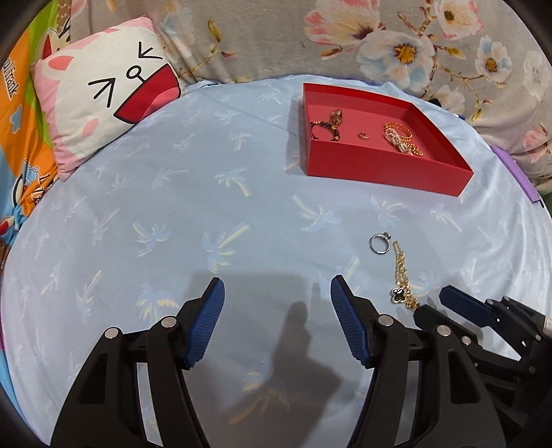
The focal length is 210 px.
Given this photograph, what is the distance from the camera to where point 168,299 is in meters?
0.146

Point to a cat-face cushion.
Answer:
(104, 97)

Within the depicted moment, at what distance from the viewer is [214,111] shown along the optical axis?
0.344 m

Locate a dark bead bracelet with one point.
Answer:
[326,126]

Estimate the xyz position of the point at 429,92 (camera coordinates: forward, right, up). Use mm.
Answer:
(413, 451, 386)

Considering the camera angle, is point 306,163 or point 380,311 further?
point 306,163

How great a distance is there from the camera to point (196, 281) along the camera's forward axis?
15.8 centimetres

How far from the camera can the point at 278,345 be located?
0.424ft

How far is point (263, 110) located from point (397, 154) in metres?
0.251

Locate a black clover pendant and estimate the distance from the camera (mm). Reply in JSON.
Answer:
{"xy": [398, 295], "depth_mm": 149}

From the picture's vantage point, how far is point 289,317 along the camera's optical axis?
0.142 metres

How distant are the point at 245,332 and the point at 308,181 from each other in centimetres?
16.9

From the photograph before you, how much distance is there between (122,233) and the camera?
0.184m

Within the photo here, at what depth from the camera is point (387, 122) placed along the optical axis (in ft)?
1.152

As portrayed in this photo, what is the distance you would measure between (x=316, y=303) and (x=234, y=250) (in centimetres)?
8.0

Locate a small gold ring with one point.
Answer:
(364, 136)

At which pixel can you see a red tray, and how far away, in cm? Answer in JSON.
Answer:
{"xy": [380, 165], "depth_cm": 21.4}

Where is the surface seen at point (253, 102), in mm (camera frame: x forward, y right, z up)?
(365, -45, 237)

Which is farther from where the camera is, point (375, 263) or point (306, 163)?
point (306, 163)

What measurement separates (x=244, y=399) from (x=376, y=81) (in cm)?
67.0

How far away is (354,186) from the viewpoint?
0.231 metres

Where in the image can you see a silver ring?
(380, 243)

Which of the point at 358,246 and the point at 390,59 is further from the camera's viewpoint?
the point at 390,59
